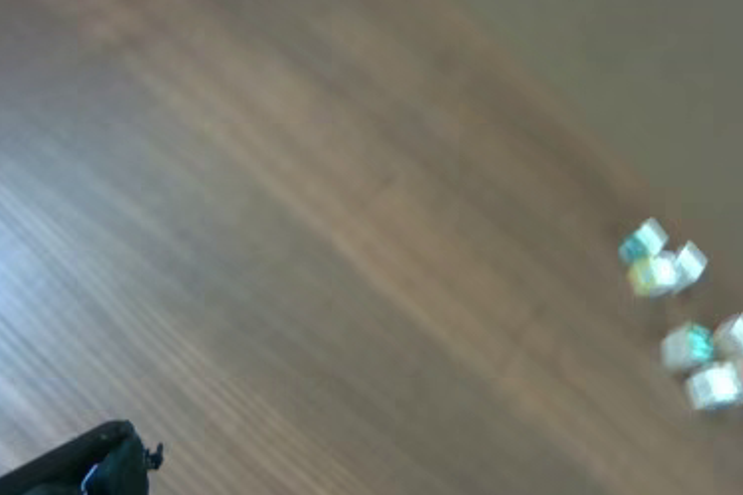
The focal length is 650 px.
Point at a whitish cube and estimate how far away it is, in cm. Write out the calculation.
Position in the image: (646, 243)
Opposite edges: (624, 261), (662, 229)
Span in the image = √((662 − 624)² + (261 − 229)²) = 50 px
Actual span ≈ 5.2 cm
Distance = focal length × actual span / span in the image = 650 × 5.2 / 50 = 67.6 cm
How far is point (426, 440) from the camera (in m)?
0.429
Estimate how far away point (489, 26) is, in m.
0.739
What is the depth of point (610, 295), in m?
0.617
